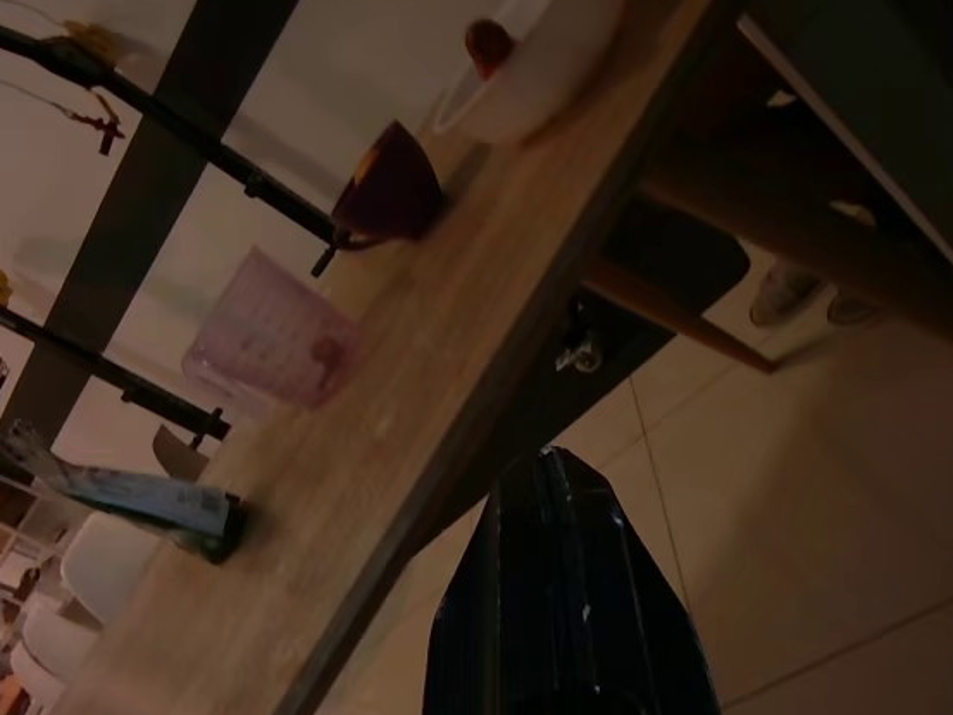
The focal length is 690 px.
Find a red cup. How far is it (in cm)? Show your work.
Location: (390, 174)
Endpoints: (363, 237), (425, 152)
Size in the image = sqrt((425 - 363)^2 + (237 - 152)^2) = 105 px
Real size ≈ 7.3 cm
Distance from the camera = focal length * real size / size in the image = 690 * 7.3 / 105 = 48.0 cm
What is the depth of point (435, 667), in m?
0.072
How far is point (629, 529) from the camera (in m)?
0.084
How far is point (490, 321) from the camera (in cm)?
33.6
